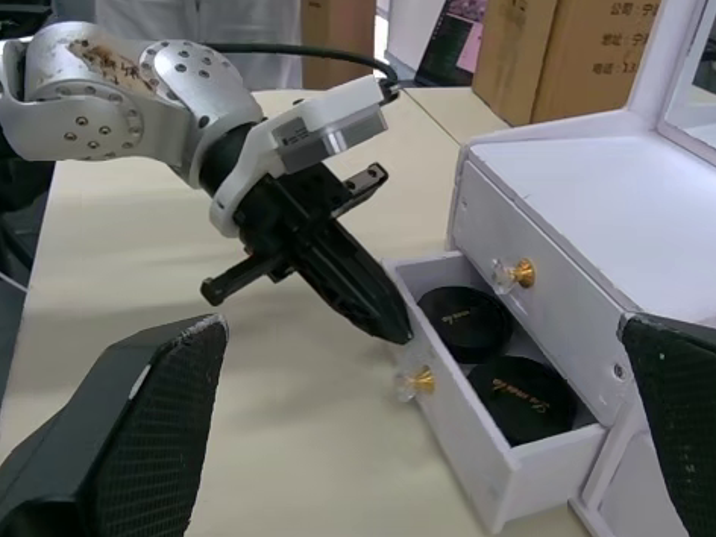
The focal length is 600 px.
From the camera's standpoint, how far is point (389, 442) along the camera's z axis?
304mm

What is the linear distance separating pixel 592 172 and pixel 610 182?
13 mm

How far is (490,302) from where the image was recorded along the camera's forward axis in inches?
12.80

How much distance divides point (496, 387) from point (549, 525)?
0.222ft

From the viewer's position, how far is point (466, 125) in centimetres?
69.9

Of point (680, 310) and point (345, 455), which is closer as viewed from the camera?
point (680, 310)

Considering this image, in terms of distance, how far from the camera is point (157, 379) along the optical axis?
0.237ft

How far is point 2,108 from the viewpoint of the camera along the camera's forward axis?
0.931 ft

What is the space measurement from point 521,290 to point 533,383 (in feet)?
0.147

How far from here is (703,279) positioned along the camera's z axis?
0.744ft

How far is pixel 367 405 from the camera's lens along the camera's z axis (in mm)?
323

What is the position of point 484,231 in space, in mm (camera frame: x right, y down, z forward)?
(66, -19, 307)

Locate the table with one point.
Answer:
[116, 252]

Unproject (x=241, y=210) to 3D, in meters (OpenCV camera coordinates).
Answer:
(-0.057, -0.029, 0.295)

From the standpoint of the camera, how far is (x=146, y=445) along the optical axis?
70mm

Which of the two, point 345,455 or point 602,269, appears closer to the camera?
point 602,269

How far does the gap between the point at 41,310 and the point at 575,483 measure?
1.057 ft
